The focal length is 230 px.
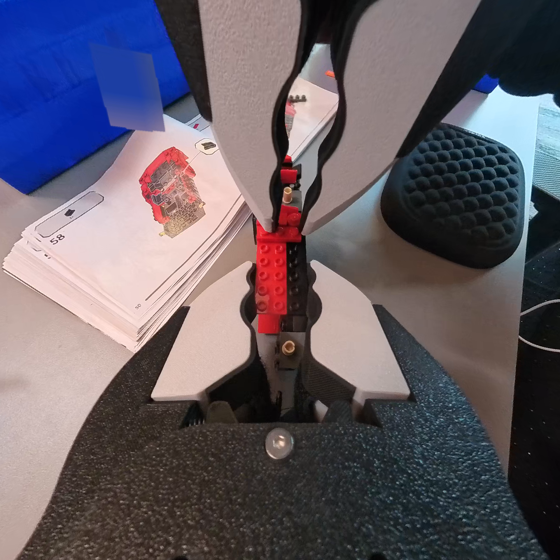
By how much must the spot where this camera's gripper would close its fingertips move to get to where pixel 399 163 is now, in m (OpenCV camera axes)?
(0.121, -0.110, 0.094)

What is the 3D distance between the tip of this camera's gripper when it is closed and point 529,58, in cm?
21.6

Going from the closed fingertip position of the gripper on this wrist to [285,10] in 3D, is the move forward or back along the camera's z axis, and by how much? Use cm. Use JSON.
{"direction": "back", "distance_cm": 8.8}

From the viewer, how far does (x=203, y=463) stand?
0.047 metres

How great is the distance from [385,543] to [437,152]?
308 mm

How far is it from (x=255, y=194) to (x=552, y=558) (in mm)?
246

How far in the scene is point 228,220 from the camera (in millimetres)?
197

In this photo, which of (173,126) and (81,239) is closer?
(81,239)

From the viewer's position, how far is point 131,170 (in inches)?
8.36

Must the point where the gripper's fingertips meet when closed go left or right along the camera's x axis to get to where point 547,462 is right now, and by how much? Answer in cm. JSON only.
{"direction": "right", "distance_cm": 16.5}

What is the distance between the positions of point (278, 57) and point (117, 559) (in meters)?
0.110

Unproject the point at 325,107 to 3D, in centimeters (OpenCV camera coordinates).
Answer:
(5.8, -21.8, 29.6)

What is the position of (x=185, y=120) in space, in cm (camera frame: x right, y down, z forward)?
(-10.6, -17.9, 26.4)

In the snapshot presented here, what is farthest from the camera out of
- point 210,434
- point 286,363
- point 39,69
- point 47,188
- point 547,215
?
point 547,215

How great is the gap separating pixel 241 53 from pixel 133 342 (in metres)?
0.165

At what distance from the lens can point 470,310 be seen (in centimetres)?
19.0

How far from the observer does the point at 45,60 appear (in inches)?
6.49

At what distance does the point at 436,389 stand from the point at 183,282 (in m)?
0.165

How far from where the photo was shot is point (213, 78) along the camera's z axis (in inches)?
2.72

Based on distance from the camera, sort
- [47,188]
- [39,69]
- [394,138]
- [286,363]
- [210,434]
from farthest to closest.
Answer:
[47,188] → [39,69] → [286,363] → [394,138] → [210,434]

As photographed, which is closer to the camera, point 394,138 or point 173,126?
point 394,138

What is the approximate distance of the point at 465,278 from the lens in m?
0.203

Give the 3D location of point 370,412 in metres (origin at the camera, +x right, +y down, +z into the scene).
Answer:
(0.023, 0.034, 0.060)

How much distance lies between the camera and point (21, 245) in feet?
0.589

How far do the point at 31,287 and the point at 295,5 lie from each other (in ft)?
0.735

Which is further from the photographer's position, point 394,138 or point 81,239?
point 81,239

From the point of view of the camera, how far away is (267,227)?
0.117 metres
